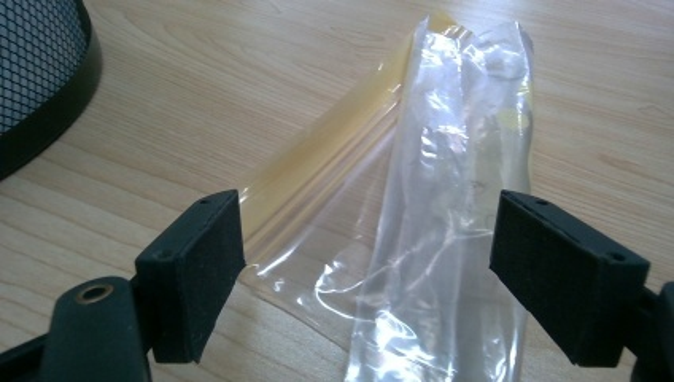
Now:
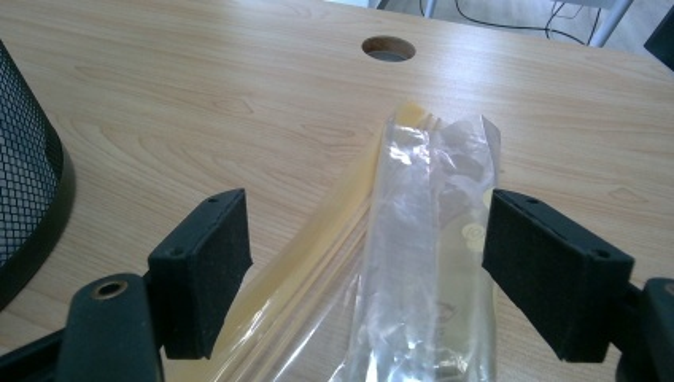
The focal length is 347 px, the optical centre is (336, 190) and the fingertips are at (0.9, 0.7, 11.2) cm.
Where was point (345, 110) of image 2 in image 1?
[374, 18]
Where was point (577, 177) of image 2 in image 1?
[608, 93]
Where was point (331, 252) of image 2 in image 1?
[361, 133]
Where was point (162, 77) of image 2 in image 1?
out of view
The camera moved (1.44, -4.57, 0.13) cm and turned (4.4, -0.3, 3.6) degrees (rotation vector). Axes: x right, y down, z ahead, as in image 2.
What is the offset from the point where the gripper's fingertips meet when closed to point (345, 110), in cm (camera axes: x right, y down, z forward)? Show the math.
Match in image 1: (374, 18)
Lens distortion: small
Without the rotation = (374, 18) rotated by (-4.4, 0.3, -3.6) degrees = (365, 48)
Parallax in y = 48 - 110 = -62 px
Pixels from centre = 48 - 190 = -142 px
Depth = (focal length * move down - pixels from centre * move ahead) / parallax = (347 * (-4.57) - (-142) * 0.13) / (-62) = (-1585.79 - (-18.46)) / (-62) = -1567.33 / (-62) = 25.3 cm
Right of the camera = (x - centre x) * depth / focal length = (345 - 336) * 25.3 / 347 = 0.7 cm
Down from the camera = (y - centre y) * depth / focal length = (110 - 190) * 25.3 / 347 = -5.8 cm
From the fingertips = (right, down, depth) - fingertips = (0.7, -5.8, 25.3) - (0.9, 0.7, 11.2) = (-0.2, -6.5, 14.1) cm
Would the fingertips close on that exact spot? no
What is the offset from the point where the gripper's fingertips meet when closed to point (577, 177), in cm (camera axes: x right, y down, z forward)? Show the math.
Match in image 1: (608, 93)
Lens distortion: small
Without the rotation = (608, 93) rotated by (-4.4, 0.3, -3.6) degrees = (600, 104)
Parallax in y = 104 - 177 = -73 px
Pixels from centre = 104 - 190 = -86 px
Depth = (focal length * move down - pixels from centre * move ahead) / parallax = (347 * (-4.57) - (-86) * 0.13) / (-73) = (-1585.79 - (-11.18)) / (-73) = -1574.61 / (-73) = 21.6 cm
Right of the camera ≈ 15.2 cm
Down from the camera ≈ -0.8 cm
From the fingertips = (right, down, depth) - fingertips = (15.2, -0.8, 21.6) - (0.9, 0.7, 11.2) = (14.3, -1.5, 10.4) cm
Would the fingertips close on that exact spot? no
